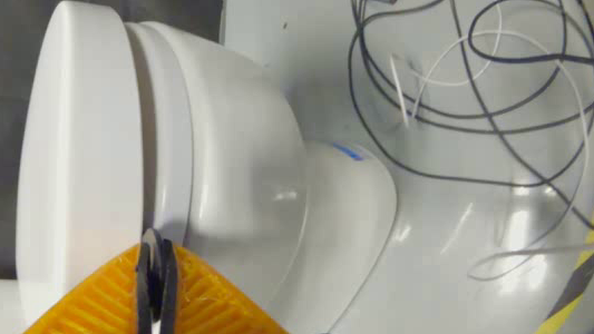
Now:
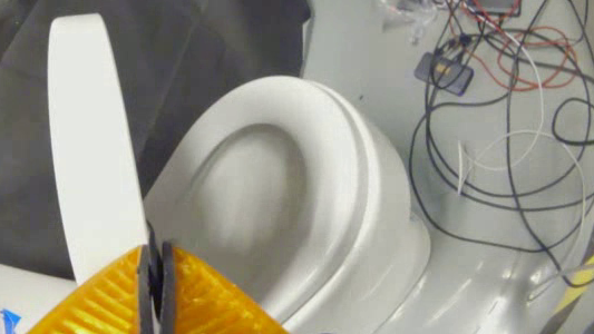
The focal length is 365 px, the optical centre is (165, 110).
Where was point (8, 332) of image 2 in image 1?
out of view
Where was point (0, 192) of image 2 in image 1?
out of view
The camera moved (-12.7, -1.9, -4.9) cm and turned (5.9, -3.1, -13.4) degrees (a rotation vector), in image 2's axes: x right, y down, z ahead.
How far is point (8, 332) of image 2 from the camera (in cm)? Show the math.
Match in image 1: out of view, so can't triangulate
Depth ≈ 32.2 cm
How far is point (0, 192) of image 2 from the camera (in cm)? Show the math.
Match in image 1: out of view, so can't triangulate
Depth ≈ 61.0 cm
